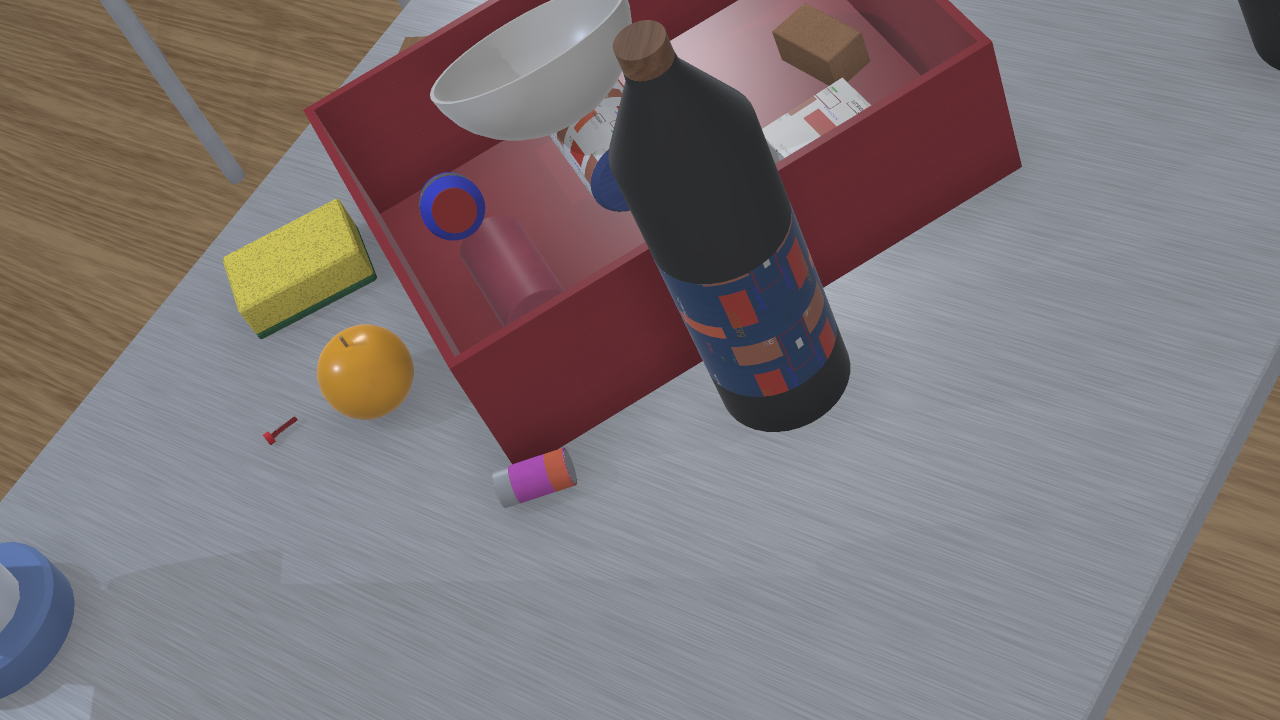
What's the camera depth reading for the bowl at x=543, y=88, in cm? 127 centimetres
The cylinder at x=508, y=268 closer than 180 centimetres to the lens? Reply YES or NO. YES
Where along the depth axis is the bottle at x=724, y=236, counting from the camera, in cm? 108 centimetres
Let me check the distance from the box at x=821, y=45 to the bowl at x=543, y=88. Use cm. 23 centimetres
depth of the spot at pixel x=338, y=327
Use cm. 141 centimetres
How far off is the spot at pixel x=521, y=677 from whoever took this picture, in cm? 118 centimetres
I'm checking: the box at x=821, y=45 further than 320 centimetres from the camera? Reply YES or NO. NO
